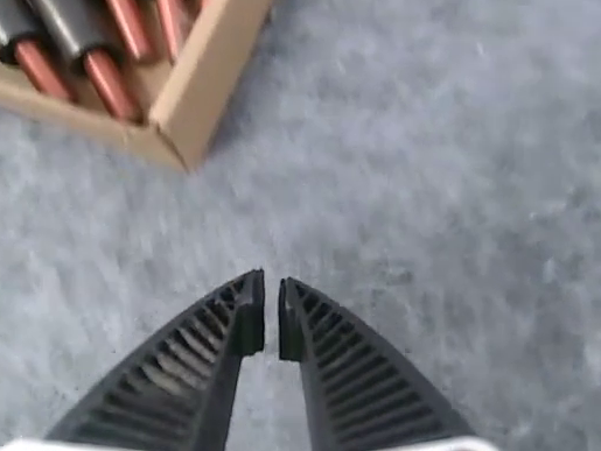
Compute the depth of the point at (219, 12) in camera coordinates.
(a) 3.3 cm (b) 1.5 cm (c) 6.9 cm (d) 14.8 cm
d

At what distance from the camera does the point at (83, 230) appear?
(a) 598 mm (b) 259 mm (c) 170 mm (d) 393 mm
c

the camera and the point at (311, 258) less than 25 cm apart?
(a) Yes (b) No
a

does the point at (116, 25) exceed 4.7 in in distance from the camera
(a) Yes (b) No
a

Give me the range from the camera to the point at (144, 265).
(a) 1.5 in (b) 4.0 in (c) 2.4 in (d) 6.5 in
d

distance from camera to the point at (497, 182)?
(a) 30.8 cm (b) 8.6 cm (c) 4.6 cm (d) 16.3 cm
d

